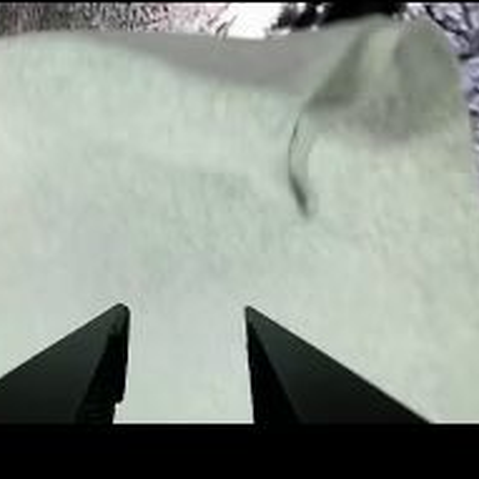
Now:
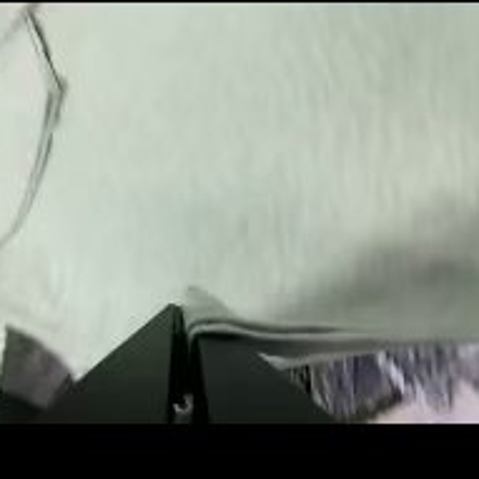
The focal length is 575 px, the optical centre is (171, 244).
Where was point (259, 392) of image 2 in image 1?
on the gripper
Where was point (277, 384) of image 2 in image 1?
on the gripper
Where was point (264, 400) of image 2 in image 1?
on the gripper
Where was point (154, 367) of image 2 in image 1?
on the gripper
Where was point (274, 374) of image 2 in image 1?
on the gripper
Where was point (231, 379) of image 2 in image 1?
on the gripper
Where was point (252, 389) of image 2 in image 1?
on the gripper
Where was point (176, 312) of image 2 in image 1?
on the gripper
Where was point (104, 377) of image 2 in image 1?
on the gripper
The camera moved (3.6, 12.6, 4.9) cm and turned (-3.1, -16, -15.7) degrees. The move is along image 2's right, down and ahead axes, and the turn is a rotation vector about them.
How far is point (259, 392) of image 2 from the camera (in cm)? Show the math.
Match in image 1: it moves with the camera, so can't triangulate
Estimated depth ≈ 13.0 cm
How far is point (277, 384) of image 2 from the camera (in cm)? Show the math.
Match in image 1: it moves with the camera, so can't triangulate
Estimated depth ≈ 13.4 cm
